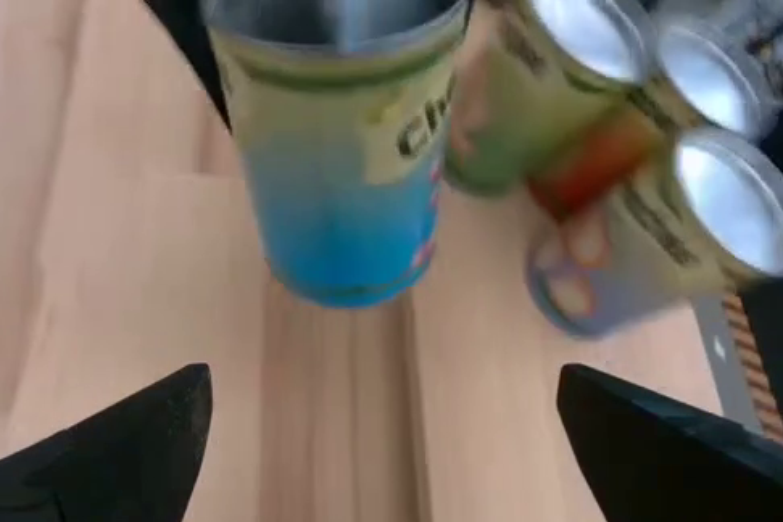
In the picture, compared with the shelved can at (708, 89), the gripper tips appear lower.
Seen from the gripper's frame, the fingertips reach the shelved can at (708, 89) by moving 153 mm right, 60 mm up and 156 mm forward.
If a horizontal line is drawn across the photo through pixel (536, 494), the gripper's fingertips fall above it.
